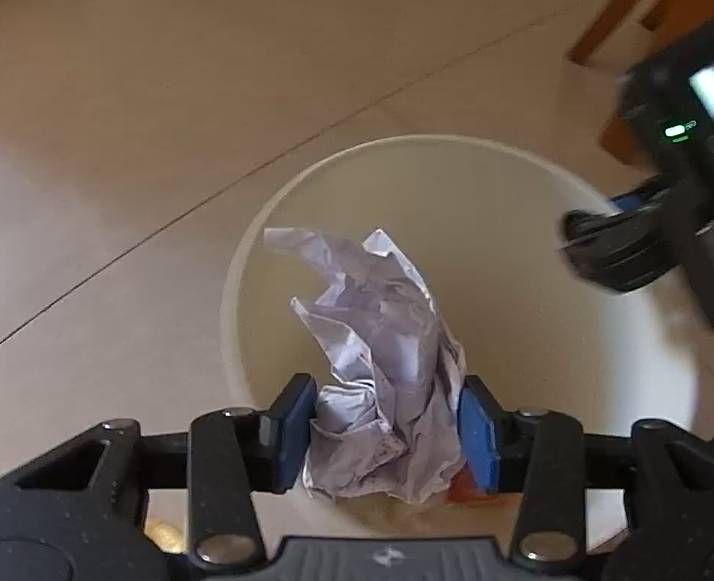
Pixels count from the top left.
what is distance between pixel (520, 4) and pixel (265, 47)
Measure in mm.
520
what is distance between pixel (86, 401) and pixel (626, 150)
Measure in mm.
734
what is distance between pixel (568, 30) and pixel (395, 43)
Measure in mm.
366
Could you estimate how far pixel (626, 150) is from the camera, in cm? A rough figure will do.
68
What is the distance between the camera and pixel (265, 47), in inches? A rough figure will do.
30
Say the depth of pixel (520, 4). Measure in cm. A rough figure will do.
92
